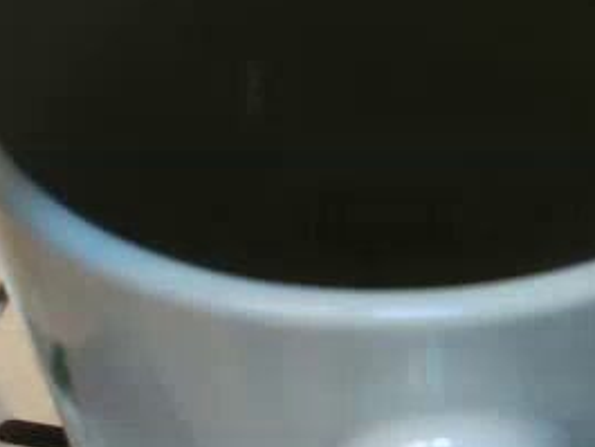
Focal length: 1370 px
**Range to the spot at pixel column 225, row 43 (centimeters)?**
approx. 15.7 centimeters

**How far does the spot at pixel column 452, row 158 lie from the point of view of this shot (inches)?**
approx. 6.6 inches

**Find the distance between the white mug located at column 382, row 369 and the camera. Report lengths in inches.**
approx. 4.0 inches

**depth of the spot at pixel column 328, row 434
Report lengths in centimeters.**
approx. 10.6 centimeters

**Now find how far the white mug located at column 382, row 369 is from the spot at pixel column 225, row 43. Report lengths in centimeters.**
approx. 6.6 centimeters

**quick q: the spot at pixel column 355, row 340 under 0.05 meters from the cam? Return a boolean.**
false

